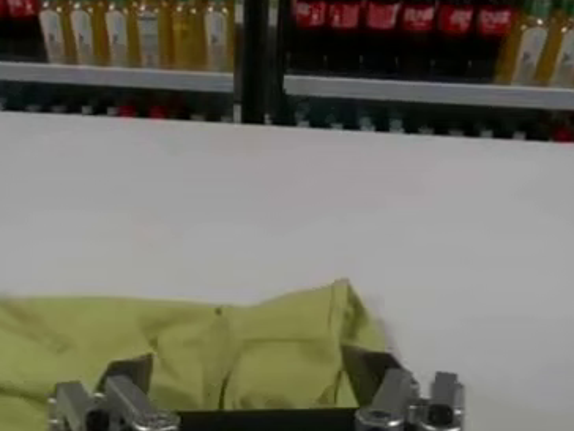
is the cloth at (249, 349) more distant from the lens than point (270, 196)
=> no
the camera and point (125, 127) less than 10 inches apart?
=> no
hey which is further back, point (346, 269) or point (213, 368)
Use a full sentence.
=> Of point (346, 269) and point (213, 368), the more distant from the viewpoint is point (346, 269).
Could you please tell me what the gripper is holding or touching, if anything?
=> The gripper's jaws appear to be at a piece of yellow-green fabric, though it isn't clear whether they are gripping it.
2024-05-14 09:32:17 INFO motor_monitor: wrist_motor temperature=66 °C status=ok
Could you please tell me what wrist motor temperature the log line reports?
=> The log line reports a wrist motor temperature of 66 °C.
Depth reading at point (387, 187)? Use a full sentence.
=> In camera coordinates, point (387, 187) has a depth of 20.7 inches.
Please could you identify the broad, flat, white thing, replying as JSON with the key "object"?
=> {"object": "table or counter surface"}
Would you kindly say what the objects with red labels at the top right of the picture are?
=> They are bottles of a dark drink standing on a shelf.
